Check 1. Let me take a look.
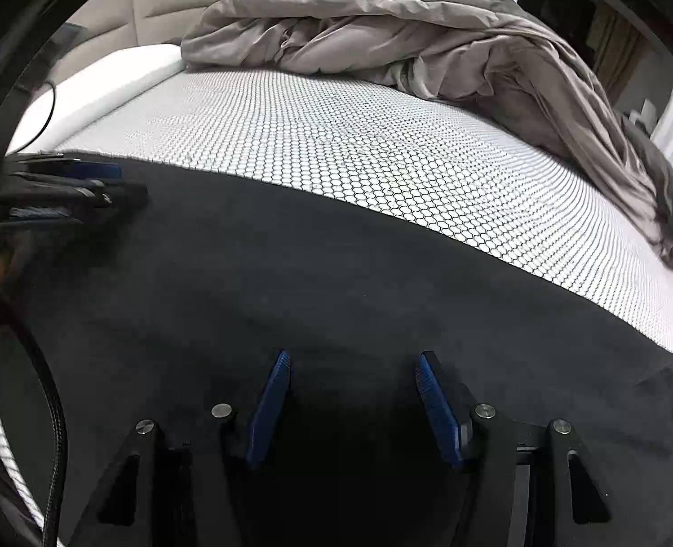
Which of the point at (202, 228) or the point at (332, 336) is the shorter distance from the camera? point at (332, 336)
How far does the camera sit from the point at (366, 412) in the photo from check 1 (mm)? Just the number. 100
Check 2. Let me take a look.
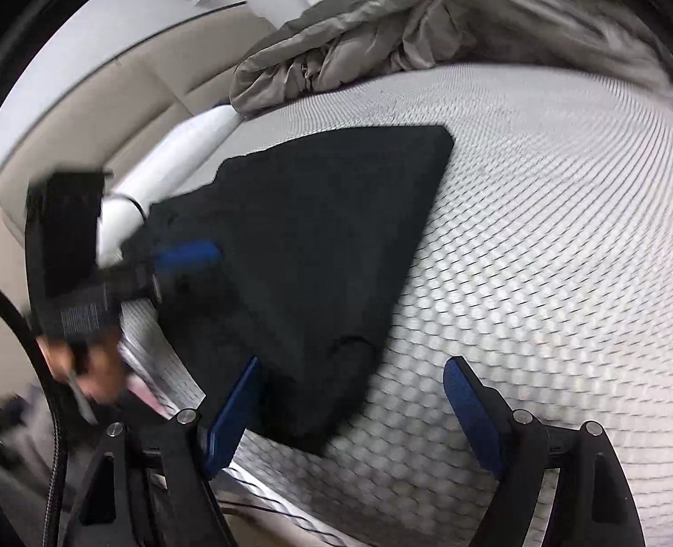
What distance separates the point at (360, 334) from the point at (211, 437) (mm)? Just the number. 84
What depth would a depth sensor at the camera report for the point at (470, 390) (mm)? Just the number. 84
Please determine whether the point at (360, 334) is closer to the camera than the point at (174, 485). No
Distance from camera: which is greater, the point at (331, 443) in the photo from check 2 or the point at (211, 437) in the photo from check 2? point at (331, 443) in the photo from check 2
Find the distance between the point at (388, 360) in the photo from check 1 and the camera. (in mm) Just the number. 115
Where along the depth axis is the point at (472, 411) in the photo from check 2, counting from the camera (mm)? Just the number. 77
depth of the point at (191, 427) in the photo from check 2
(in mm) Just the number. 64
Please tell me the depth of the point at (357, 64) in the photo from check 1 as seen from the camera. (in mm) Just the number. 395
